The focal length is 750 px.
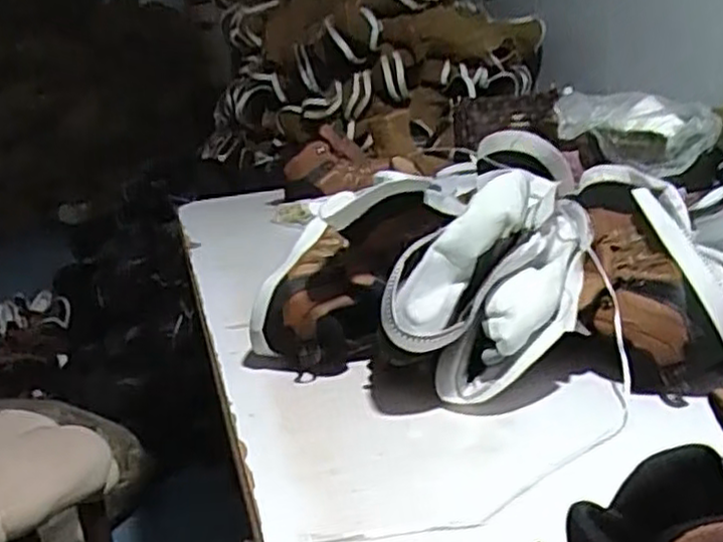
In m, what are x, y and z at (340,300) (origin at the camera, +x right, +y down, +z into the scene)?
(-0.024, 0.033, 0.837)

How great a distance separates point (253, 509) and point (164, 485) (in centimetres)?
132.8

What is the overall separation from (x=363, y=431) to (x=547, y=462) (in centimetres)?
17.5

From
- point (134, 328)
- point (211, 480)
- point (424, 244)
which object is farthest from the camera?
point (134, 328)

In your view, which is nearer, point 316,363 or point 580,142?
point 316,363

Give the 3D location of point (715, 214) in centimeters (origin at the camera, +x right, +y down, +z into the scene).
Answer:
(48.7, -7.8, 103.4)

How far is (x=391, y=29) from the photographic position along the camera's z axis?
220.3 centimetres

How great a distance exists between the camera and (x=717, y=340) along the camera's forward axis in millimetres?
707

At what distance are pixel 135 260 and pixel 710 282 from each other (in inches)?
86.69

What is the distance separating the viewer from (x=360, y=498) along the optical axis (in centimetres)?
61.8

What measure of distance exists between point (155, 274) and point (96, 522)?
1.174 meters

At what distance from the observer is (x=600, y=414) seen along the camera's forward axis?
699 mm

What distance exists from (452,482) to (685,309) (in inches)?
11.63

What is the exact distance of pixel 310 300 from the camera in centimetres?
83.7

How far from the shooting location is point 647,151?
4.609ft

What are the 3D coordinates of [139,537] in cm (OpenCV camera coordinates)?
(-53.6, 64.3, 179.3)

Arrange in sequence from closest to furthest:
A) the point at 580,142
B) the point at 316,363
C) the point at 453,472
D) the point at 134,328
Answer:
the point at 453,472
the point at 316,363
the point at 580,142
the point at 134,328

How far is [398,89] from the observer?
2.238m

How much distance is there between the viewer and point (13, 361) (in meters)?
2.496

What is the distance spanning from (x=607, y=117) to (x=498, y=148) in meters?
0.467

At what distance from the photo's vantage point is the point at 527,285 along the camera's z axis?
77.5 cm

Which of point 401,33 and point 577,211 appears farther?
point 401,33

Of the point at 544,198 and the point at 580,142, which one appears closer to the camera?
the point at 544,198
